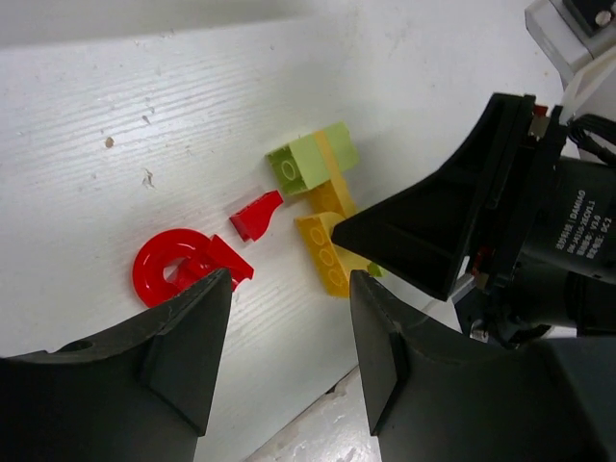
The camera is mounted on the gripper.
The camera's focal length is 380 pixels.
Could you tell me how far apart the red wedge at column 256, row 216 and the red half-disc at column 173, row 269 really are (mm)? Just the number. 57
In terms of distance from the camera, by what margin does the spot at pixel column 589, row 287 exceed the red wedge at column 256, row 216 (mm)? Just the number. 81
Find the depth of the red half-disc at column 173, row 269. (in mm) Just the number. 213
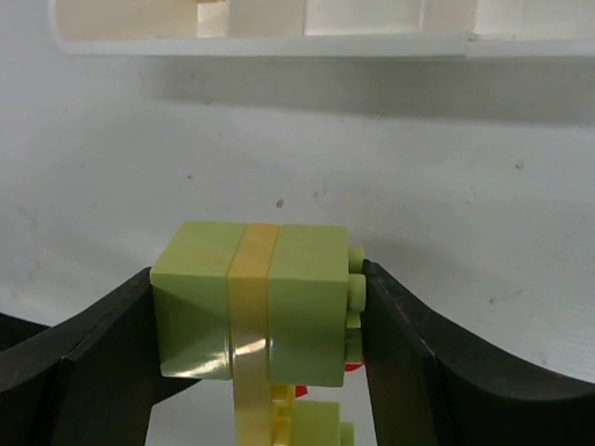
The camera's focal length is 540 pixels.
Could you tell me how far apart the white tray at column 388, row 42 and the spot at pixel column 466, row 178 really are (mm)? Just the number. 106
In terms of distance from the camera, by what margin does the spot at pixel column 466, row 178 exceed the white tray at column 388, row 42 (mm)? Just the number. 87
Find the depth of the spot at pixel column 477, row 90. (in mm) Just the number. 242
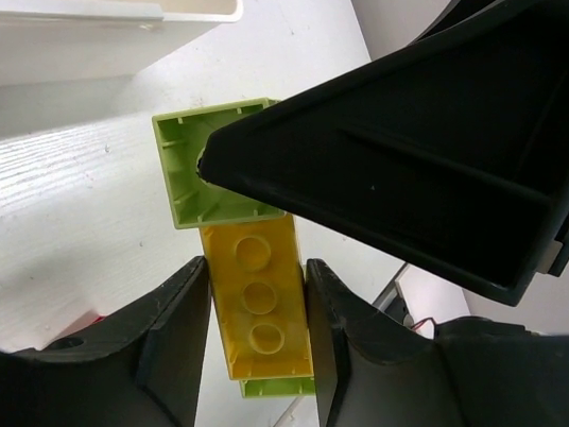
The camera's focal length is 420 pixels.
Could you tell me how far apart the green brick at column 183, row 181 and the spot at pixel column 22, row 259 really are (mm)? Just the number. 144
In terms of distance from the camera, by what margin does the spot at pixel column 55, row 297 exceed the spot at pixel column 417, row 87 (mm)? Just the number. 126
Find the depth of the green brick at column 183, row 181. (in mm) Just the number. 123
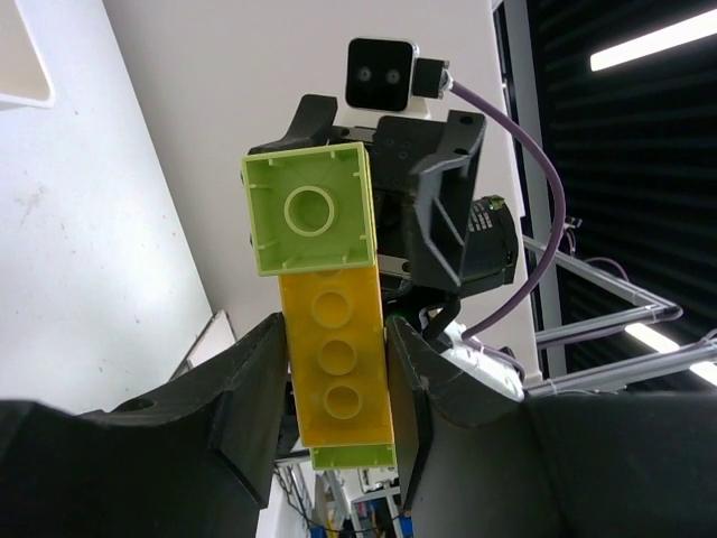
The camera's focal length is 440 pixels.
Could you tell me how far apart the yellow brick at column 336, row 364 and the pale green brick at column 312, row 213 really are (mm)? Just the number. 49
In terms of distance from the camera, by what margin does the spot at pixel column 191, row 276 exceed the pale green brick at column 312, row 213 (mm)? Just the number. 525
Find the depth of the yellow brick at column 336, row 364. (in mm) Just the number. 143
